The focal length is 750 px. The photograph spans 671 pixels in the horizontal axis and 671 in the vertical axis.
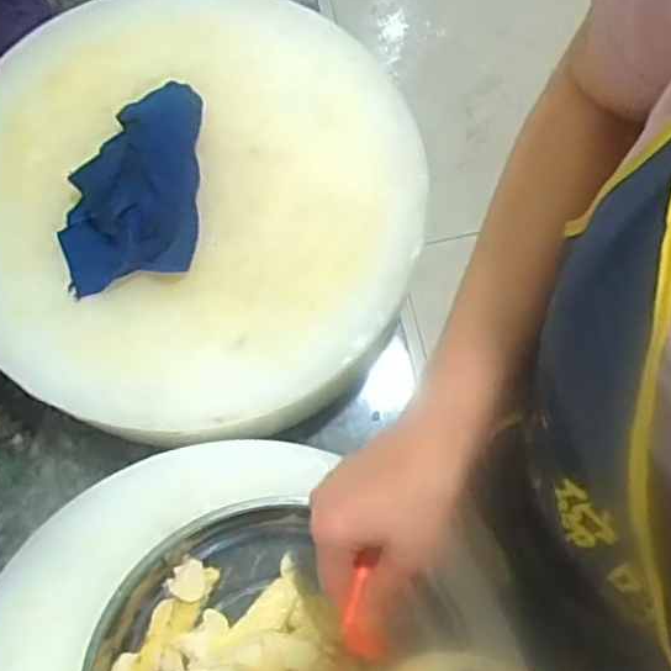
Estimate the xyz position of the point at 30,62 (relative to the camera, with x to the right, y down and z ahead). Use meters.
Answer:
(-0.243, -0.218, 0.598)

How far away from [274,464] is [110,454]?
17.9 centimetres

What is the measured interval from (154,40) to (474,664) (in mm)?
508

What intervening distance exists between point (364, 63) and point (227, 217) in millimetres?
169

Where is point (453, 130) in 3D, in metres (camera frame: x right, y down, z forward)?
(0.265, -0.463, 1.687)

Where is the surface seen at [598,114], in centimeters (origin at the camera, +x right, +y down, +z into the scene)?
(13.3, -11.2, 37.8)

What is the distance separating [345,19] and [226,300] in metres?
1.302

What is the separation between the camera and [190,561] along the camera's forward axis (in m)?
0.491

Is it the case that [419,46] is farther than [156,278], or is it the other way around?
[419,46]

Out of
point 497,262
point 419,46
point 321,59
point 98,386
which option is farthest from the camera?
point 419,46

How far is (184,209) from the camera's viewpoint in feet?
1.823

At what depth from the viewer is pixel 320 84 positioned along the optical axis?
1.965 ft

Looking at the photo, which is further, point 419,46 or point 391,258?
point 419,46

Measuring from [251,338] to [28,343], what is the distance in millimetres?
158

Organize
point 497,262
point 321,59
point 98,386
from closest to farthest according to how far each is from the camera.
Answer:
point 497,262 < point 98,386 < point 321,59

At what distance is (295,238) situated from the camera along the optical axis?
578 mm

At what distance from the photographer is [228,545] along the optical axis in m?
0.491

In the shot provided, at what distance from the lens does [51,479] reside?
23.72 inches

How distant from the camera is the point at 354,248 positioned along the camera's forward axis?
1.888ft

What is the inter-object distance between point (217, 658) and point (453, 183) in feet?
4.375

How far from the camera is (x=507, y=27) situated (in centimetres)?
176.0

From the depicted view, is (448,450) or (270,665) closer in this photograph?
(448,450)

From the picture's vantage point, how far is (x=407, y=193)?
58.2 centimetres
